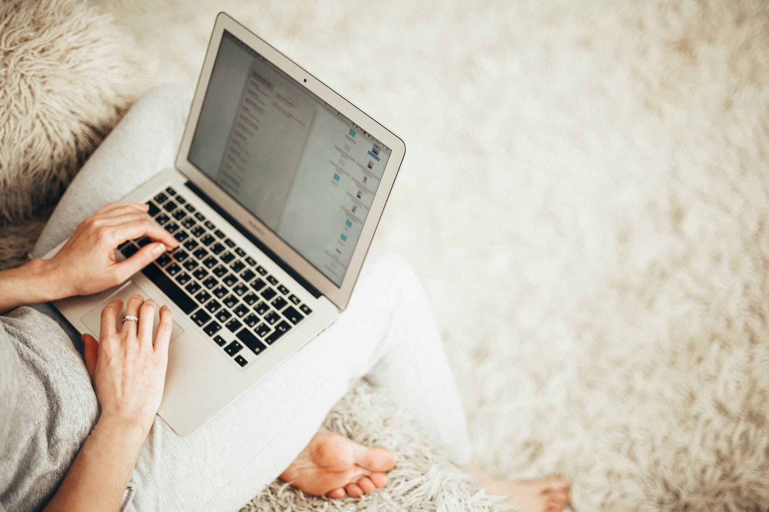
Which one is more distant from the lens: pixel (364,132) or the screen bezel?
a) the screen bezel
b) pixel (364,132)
a
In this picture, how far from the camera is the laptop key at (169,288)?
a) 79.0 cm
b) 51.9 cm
a
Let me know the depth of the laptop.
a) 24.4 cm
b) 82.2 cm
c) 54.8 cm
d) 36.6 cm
b
